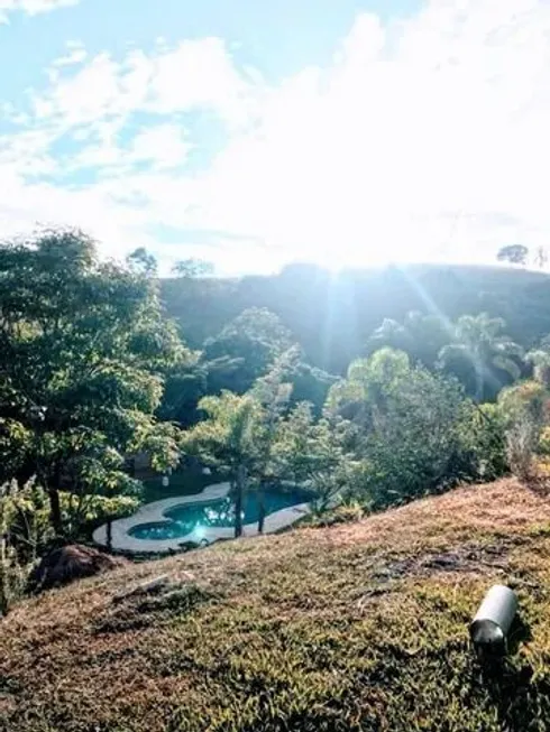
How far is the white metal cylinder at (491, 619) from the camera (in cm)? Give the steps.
Opposite edges: (507, 585), (480, 647)
True size ≈ 31.8 cm
Apparent size = √((507 − 480)² + (647 − 585)²) = 68 px
Focal length ≈ 640 px
Depth = focal length × true size / apparent size = 640 × 31.8 / 68 = 299.3 cm
